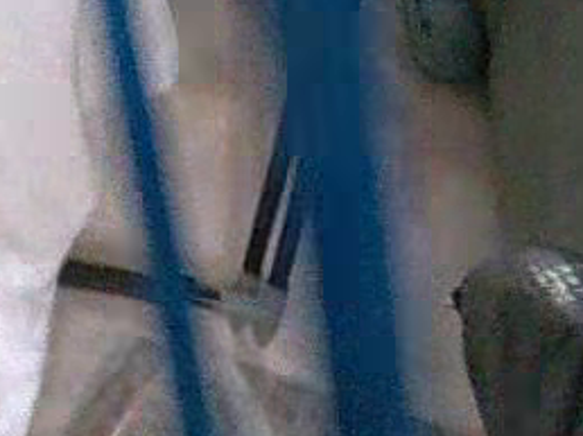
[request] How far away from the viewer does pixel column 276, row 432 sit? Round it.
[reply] About 32 inches from the camera.
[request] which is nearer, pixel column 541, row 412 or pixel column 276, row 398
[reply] Closer: pixel column 541, row 412
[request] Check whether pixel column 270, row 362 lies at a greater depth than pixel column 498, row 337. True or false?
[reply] true
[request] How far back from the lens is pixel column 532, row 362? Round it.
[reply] Pixel column 532, row 362 sits about 4 inches away.
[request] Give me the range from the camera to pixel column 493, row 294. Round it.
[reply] It's roughly 4 inches from the lens.
